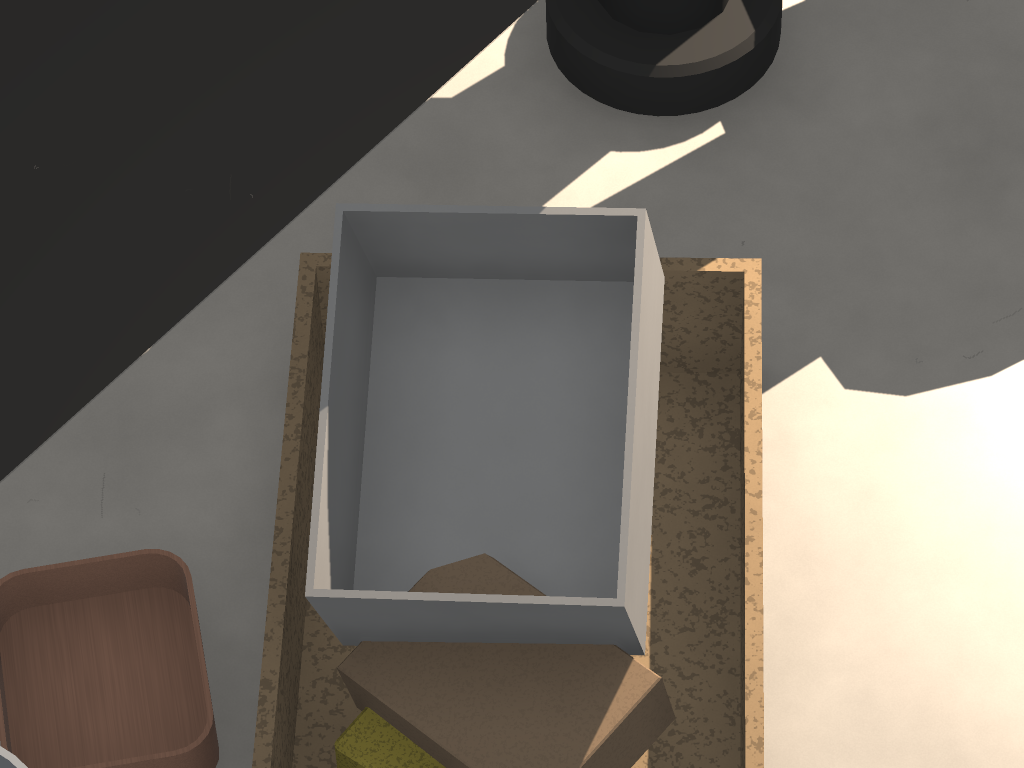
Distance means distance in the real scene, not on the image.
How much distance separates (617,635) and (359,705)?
12.5cm

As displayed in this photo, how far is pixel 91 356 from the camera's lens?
9.087 feet

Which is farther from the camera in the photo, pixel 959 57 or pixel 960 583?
pixel 959 57

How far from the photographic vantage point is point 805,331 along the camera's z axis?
1.648m

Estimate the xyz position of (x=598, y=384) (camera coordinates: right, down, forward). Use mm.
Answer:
(36, 0, 1512)

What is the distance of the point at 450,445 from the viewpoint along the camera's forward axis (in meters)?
1.512

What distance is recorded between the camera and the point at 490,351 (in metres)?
1.522

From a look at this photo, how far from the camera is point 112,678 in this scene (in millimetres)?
1540

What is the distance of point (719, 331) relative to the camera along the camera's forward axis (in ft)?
5.273

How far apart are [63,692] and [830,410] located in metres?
0.361

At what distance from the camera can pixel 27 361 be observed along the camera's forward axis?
9.082 feet

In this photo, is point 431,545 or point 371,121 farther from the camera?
point 371,121

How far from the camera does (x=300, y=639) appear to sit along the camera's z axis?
60.53 inches

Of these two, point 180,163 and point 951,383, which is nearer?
point 951,383

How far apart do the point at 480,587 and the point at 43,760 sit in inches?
7.79

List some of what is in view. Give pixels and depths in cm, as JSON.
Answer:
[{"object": "bin", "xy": [488, 422], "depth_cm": 151.3}]

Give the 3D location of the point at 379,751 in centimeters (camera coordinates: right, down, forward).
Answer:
(-5.4, 14.9, 148.3)

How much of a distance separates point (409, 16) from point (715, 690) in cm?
152.0
